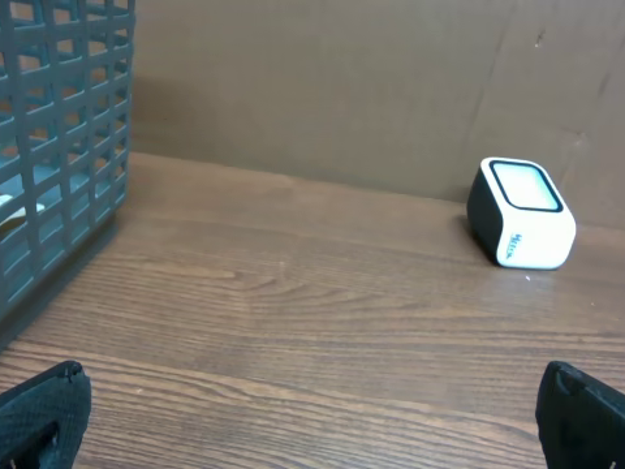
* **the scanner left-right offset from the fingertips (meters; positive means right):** 0.234
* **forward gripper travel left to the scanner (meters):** 0.357
